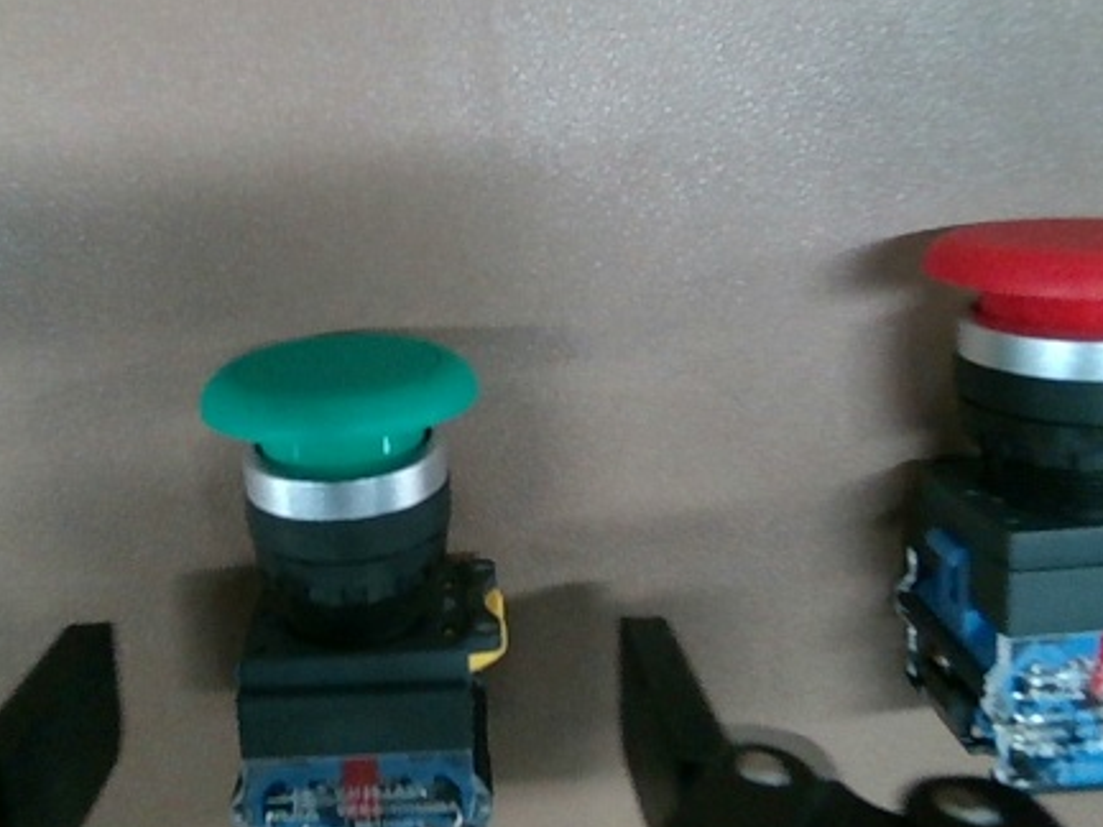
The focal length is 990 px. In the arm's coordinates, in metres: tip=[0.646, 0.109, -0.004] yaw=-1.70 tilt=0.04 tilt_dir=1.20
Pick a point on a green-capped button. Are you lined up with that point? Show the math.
Green-capped button: at (340, 389)
Going straight down, the gripper lands at: (367, 649)
Error right in the image ≈ -0.001 m
Error up in the image ≈ 0.049 m
Image right, in the arm's axes = (cos(yaw), sin(yaw)) = (cos(-1.70), sin(-1.70)) = (-0.129, -0.992)
Image up, in the arm's axes = (-sin(yaw), cos(yaw)) = (0.992, -0.129)
Move = error right × image right + error up × image up = -0.001 × (-0.129, -0.992) + 0.049 × (0.992, -0.129) = (0.049, -0.005) m
New position = tip + move = (0.646, 0.109) + (0.049, -0.005) = (0.695, 0.104) m
Distance to move = √(0.049² + (-0.005)²) = 0.049 m
Lined up (within 0.02 m)? 0.049 ≥ 0.02, so no
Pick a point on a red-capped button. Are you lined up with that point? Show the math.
Red-capped button: at (1081, 437)
Going straight down, the gripper lands at: (367, 649)
Error right in the image ≈ 0.098 m
Error up in the image ≈ 0.042 m
Image right, in the arm's axes = (cos(yaw), sin(yaw)) = (cos(-1.70), sin(-1.70)) = (-0.129, -0.992)
Image up, in the arm's axes = (-sin(yaw), cos(yaw)) = (0.992, -0.129)
Move = error right × image right + error up × image up = 0.098 × (-0.129, -0.992) + 0.042 × (0.992, -0.129) = (0.029, -0.103) m
New position = tip + move = (0.646, 0.109) + (0.029, -0.103) = (0.675, 0.006) m
Distance to move = √(0.029² + (-0.103)²) = 0.107 m
Lined up (within 0.02 m)? 0.107 ≥ 0.02, so no
